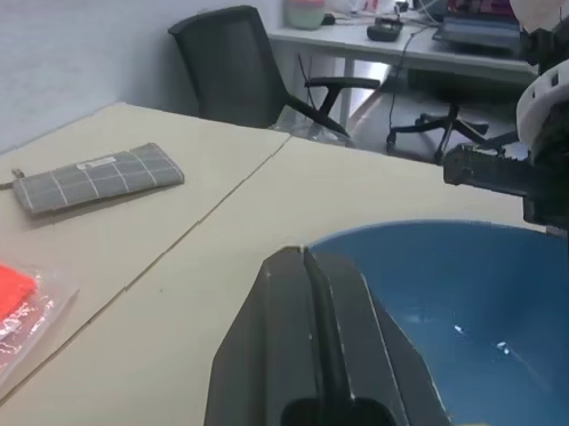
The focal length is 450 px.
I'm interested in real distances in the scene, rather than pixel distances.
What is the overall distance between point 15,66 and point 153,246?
0.388 meters

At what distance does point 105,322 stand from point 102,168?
25.5 cm

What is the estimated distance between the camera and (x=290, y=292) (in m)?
0.072

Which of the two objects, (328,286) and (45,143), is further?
(45,143)

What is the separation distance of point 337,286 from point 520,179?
156mm

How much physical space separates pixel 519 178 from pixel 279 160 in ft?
1.550

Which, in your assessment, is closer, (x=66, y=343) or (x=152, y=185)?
(x=66, y=343)

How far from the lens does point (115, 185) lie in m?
0.528

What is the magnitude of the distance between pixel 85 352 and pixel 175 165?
0.301m

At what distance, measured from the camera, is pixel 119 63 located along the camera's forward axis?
82.4cm

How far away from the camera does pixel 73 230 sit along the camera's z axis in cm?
47.9

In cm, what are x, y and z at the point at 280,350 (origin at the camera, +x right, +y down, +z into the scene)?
(-0.1, 1.9, 6.1)

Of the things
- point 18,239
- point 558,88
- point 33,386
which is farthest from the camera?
point 18,239

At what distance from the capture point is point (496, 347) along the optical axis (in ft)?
0.736

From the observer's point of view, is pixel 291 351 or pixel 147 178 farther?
pixel 147 178

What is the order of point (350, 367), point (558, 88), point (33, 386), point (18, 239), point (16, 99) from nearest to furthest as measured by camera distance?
point (350, 367), point (558, 88), point (33, 386), point (18, 239), point (16, 99)

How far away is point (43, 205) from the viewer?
0.492m

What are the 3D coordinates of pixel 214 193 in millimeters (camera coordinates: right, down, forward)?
(-87, -24, 558)

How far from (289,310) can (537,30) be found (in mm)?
215

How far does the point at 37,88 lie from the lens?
0.675m

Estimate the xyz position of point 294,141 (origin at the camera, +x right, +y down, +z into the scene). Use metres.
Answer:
(0.015, -0.113, 0.716)

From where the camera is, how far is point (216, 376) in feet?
0.210

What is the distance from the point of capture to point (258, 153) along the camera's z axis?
2.194ft
